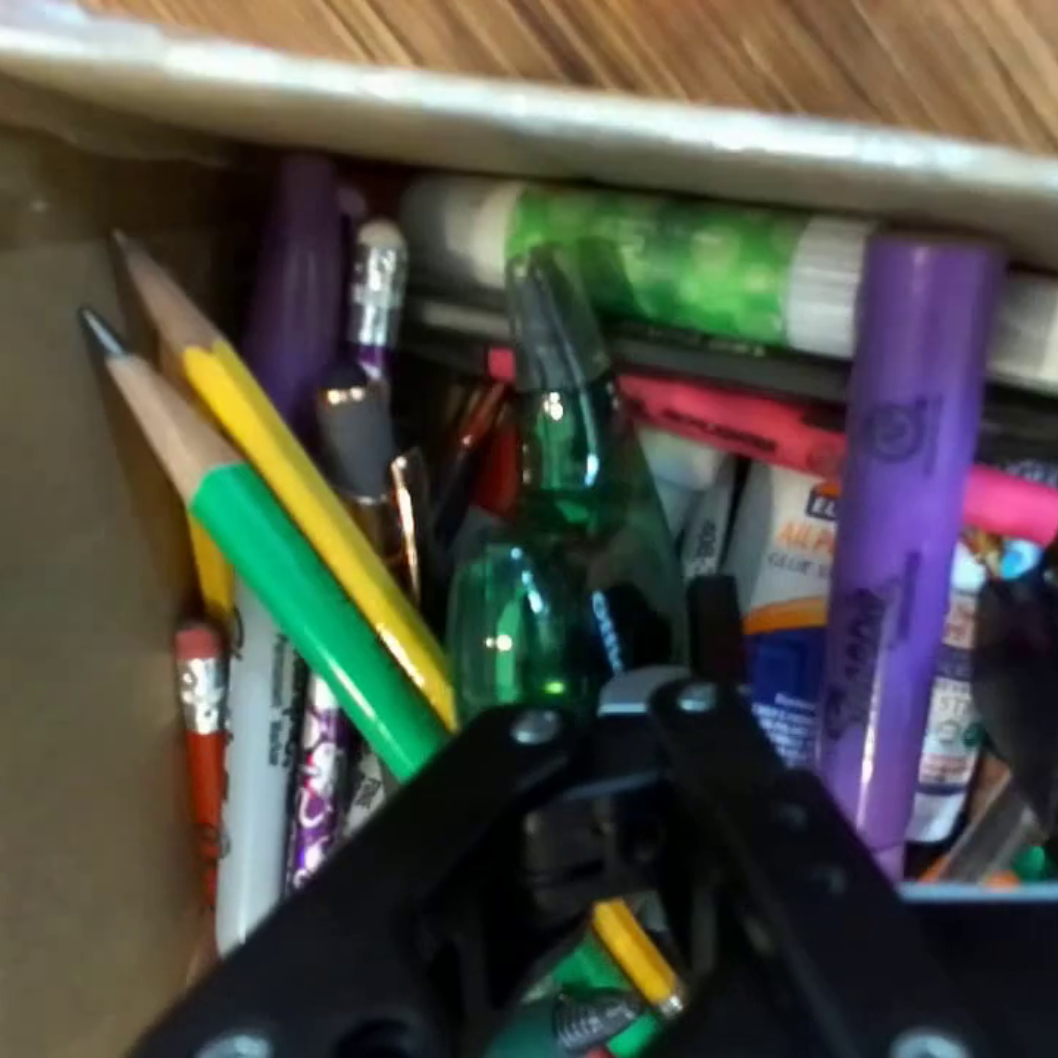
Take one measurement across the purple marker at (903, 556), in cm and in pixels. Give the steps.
Actual span ≈ 1.7 cm
Edges: (835, 546), (953, 564)
Span in pixels = √((953 - 835)² + (564 - 546)²) = 119 px
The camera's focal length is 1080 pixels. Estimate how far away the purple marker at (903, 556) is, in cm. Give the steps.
Distance from the camera = focal length × actual span / span in pixels = 1080 × 1.7 / 119 = 15.4 cm
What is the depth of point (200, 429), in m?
0.144
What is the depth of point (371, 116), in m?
0.107
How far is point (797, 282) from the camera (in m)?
0.150
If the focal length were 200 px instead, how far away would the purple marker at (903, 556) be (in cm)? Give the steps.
Distance from the camera = focal length × actual span / span in pixels = 200 × 1.7 / 119 = 2.9 cm
